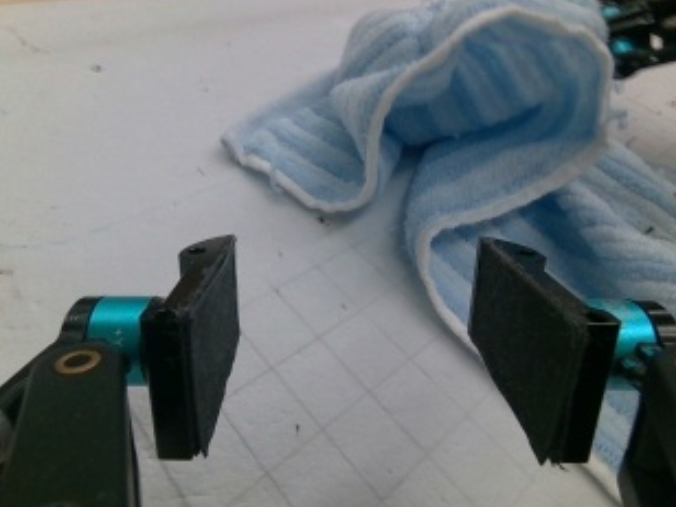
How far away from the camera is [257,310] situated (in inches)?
6.27

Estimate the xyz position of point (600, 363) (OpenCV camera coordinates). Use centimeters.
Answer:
(3.9, 1.6, 7.3)

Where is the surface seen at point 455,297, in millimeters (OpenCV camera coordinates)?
(43, 16, 181)

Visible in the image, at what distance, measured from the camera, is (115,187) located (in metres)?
0.185

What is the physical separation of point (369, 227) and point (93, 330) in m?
0.139

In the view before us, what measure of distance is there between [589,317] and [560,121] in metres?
0.144

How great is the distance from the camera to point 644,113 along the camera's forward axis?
0.357 meters

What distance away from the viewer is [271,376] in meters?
0.143

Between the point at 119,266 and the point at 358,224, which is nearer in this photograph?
the point at 119,266

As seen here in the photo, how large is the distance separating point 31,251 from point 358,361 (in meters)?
0.116

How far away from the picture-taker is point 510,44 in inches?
7.25

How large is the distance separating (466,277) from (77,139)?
17.4 centimetres

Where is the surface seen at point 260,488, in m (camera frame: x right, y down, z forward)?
(-0.020, 0.060, 0.121)

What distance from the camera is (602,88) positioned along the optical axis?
178mm

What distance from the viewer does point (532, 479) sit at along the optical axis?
0.457 ft

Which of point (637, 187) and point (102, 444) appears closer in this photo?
point (102, 444)

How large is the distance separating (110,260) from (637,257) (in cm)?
19.9

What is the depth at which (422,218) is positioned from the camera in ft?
0.647

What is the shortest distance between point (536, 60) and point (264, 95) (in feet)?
0.454

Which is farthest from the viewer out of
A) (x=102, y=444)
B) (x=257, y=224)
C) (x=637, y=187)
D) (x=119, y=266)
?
(x=637, y=187)

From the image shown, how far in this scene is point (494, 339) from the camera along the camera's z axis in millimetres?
97

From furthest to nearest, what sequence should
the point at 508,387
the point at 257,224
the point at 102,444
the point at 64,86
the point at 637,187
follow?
1. the point at 637,187
2. the point at 64,86
3. the point at 257,224
4. the point at 508,387
5. the point at 102,444

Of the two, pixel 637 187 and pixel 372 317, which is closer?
pixel 372 317
